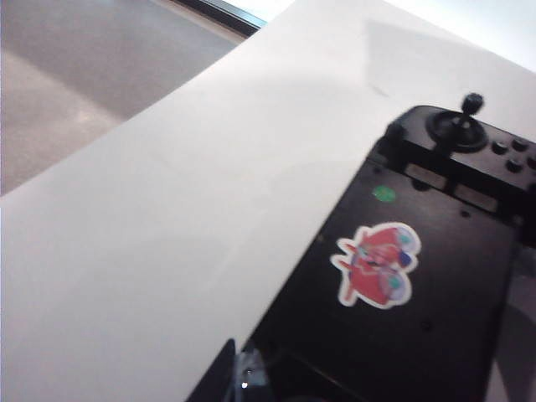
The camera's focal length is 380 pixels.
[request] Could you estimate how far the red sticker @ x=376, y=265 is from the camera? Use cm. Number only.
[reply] 16.3
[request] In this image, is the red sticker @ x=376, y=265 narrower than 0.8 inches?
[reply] Nope.
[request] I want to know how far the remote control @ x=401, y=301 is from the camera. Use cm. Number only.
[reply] 15.4
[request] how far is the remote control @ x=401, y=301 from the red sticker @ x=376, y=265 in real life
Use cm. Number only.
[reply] 1.8
